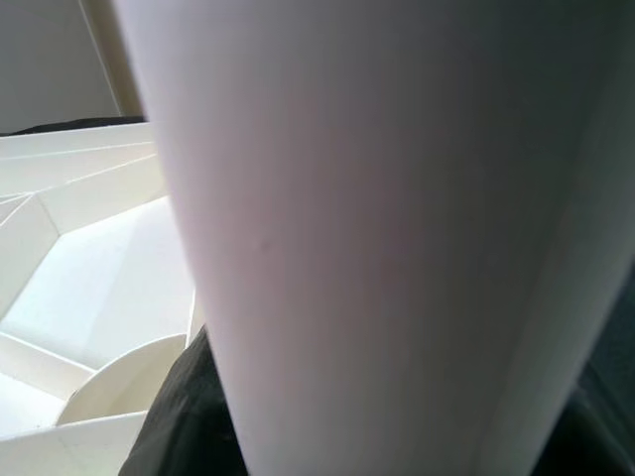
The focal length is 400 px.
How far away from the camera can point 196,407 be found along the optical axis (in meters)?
0.061

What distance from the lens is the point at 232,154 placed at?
5.6 cm

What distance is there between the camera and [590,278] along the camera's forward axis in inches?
2.36

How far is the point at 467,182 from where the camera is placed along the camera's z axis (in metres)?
0.048

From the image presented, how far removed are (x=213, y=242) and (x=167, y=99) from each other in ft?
0.077

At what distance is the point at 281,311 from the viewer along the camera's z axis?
0.194 feet

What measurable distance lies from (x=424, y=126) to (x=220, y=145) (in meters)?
0.028

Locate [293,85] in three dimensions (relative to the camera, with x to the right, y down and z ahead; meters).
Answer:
(-0.003, -0.018, 0.049)

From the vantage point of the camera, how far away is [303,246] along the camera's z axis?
55mm

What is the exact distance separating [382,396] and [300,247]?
0.026 meters

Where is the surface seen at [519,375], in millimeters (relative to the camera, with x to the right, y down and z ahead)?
(31, 22, 61)

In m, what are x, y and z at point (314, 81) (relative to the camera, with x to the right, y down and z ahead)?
(0.000, -0.018, 0.048)

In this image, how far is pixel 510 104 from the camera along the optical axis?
4.5 cm

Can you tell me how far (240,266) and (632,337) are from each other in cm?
6.3

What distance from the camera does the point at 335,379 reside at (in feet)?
0.198

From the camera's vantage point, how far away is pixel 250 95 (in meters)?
0.052

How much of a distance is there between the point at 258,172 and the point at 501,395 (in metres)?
0.050

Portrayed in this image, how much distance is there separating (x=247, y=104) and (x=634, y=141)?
0.051 meters
